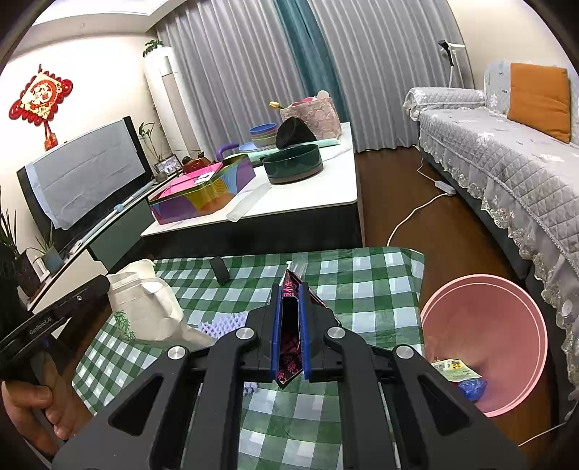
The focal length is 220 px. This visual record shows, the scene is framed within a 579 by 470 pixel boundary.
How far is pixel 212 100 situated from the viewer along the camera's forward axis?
1.982m

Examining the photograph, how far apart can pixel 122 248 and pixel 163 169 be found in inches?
32.38

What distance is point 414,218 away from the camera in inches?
36.70

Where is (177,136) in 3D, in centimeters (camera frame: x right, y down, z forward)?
(-107.3, -97.0, 178.9)

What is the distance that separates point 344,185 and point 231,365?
40.0 cm

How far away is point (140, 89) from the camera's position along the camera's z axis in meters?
1.480

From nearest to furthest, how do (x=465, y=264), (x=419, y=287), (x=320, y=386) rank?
(x=320, y=386) < (x=419, y=287) < (x=465, y=264)

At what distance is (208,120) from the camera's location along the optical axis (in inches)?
83.56

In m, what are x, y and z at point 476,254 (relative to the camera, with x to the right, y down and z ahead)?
(0.713, 0.065, 0.624)

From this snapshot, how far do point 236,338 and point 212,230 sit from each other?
42.1 centimetres

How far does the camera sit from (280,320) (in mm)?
92

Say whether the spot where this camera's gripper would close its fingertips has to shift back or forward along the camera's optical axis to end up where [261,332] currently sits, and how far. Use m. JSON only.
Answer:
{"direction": "back", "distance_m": 0.045}

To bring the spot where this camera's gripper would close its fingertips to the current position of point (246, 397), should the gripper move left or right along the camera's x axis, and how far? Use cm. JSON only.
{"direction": "left", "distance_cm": 5.5}

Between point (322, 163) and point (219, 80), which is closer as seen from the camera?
point (322, 163)

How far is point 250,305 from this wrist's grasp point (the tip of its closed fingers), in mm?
256

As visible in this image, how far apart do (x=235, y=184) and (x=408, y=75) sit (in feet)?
6.735

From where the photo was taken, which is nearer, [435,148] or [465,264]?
[465,264]

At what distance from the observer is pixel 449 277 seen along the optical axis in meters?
0.604

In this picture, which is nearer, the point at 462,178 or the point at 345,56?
the point at 462,178

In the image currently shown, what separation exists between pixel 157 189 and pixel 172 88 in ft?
3.452

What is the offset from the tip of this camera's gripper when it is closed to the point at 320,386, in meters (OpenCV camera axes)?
(0.035, 0.140, 0.089)

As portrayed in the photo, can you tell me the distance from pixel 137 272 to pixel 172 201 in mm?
379

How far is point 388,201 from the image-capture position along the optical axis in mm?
1125

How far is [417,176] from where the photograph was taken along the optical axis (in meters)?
1.278

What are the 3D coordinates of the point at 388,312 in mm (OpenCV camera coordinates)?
(136, 103, 273)

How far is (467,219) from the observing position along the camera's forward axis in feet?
2.586

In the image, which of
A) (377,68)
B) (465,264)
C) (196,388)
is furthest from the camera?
(377,68)
